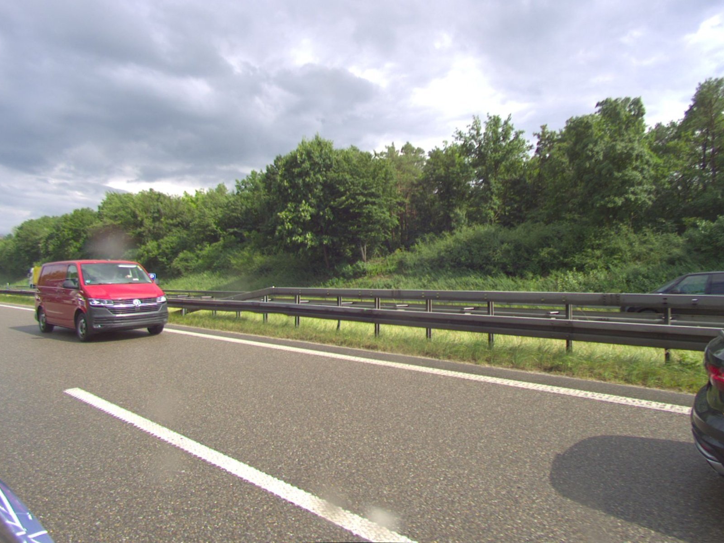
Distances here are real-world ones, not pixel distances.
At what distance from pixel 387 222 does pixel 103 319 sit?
118 ft

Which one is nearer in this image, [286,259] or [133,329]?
[133,329]

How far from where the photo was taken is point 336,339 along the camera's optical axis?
31.6ft

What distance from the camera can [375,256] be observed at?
1931 inches

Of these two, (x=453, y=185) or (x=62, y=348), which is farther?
(x=453, y=185)

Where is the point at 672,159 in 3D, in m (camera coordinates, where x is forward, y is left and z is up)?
(39.13, -26.80, 9.45)

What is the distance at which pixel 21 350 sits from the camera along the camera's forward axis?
936 centimetres

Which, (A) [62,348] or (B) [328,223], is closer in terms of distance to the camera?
(A) [62,348]

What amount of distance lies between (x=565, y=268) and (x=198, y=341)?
2832 centimetres

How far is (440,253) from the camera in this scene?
39.0 metres

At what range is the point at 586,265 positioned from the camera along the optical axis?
1225 inches

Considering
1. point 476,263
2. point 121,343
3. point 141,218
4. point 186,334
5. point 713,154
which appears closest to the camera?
point 121,343

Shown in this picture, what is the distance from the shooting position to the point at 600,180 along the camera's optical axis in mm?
31397

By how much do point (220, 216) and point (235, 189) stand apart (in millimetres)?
5704

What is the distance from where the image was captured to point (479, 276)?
116ft

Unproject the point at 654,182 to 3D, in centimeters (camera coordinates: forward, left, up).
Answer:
(3530, -2273, 675)

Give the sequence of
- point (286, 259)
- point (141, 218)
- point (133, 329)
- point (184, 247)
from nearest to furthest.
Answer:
point (133, 329) < point (286, 259) < point (184, 247) < point (141, 218)

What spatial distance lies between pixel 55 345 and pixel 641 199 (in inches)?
1300

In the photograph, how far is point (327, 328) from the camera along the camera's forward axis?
1144cm

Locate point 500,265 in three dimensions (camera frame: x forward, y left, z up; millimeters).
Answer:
(34668, -10592, 415)

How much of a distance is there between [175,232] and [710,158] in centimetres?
7187

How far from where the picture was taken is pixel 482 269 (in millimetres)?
36072

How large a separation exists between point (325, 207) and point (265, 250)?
21.1 metres
